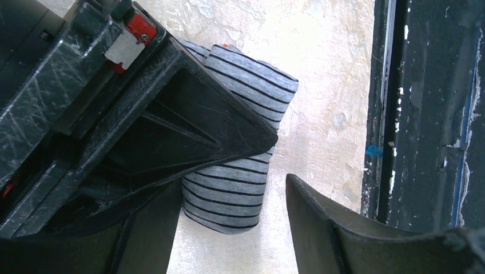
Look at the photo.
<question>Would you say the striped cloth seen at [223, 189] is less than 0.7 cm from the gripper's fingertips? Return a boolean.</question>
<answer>False</answer>
